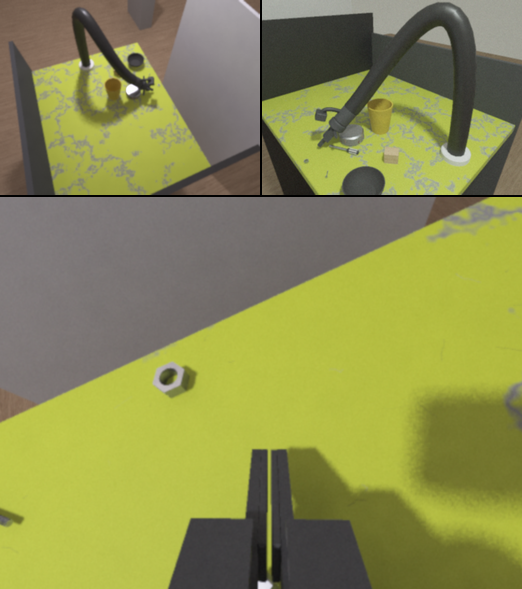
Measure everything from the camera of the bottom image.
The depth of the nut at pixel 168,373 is 12.6 cm.
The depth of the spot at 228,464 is 10.8 cm.
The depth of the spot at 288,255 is 53.7 cm.
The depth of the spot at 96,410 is 12.7 cm.
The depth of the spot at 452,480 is 9.4 cm.
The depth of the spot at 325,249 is 56.1 cm.
